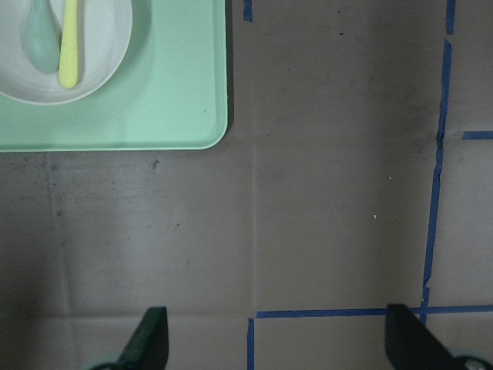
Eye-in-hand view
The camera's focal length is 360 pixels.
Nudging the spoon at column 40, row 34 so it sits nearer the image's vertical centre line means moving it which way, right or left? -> Right.
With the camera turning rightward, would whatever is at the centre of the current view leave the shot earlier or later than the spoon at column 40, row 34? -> Later.
